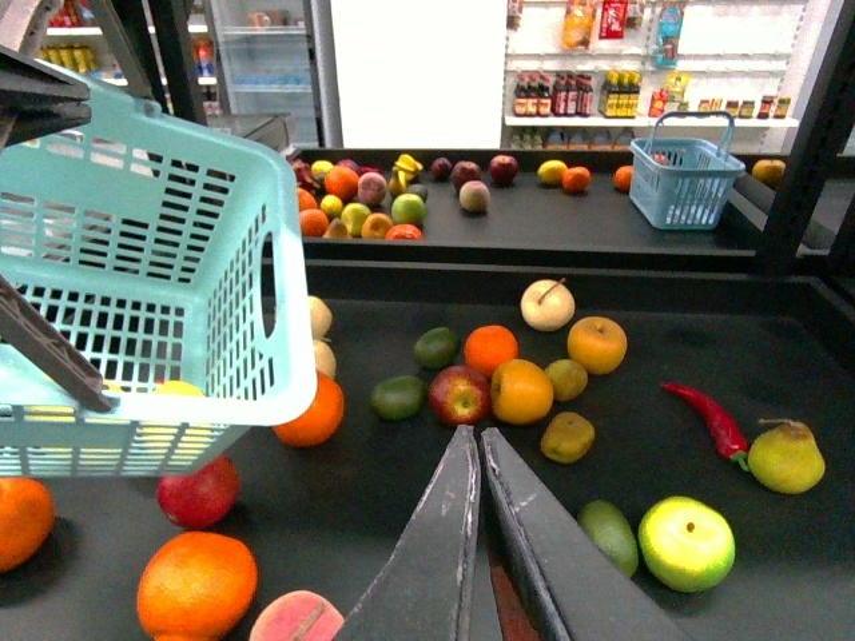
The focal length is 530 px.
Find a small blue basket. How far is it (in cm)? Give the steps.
Position in the image: (686, 183)
Endpoints: (632, 170), (746, 170)
Apparent span = 746 − 632 = 114 px
Real span ≈ 26.4 cm
Depth = focal length × real span ÷ apparent span = 530 × 26.4 ÷ 114 = 122.7 cm
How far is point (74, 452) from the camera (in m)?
0.376
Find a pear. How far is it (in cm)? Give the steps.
Position in the image: (784, 456)
Endpoints: (762, 485), (807, 427)
Apparent span = √((807 − 762)² + (485 − 427)²) = 73 px
Real span ≈ 8.2 cm
Depth = focal length × real span ÷ apparent span = 530 × 8.2 ÷ 73 = 59.5 cm
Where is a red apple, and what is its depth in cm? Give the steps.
Position in the image: (458, 395)
Endpoints: (428, 396), (489, 396)
Apparent span = 489 − 428 = 61 px
Real span ≈ 8.1 cm
Depth = focal length × real span ÷ apparent span = 530 × 8.1 ÷ 61 = 70.4 cm
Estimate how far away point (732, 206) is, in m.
1.223
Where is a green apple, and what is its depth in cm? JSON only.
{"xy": [686, 542], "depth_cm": 50.3}
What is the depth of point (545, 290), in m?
0.891
